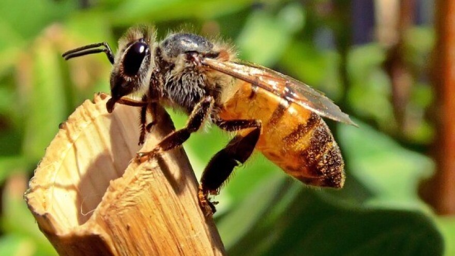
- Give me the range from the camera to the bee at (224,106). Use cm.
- 5.0 cm
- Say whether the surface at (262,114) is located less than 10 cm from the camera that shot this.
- yes
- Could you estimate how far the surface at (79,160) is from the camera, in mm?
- 38 mm
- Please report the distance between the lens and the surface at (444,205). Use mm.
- 61 mm
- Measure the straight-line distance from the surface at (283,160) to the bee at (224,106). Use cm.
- 0.4 cm
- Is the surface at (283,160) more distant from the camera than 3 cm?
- yes
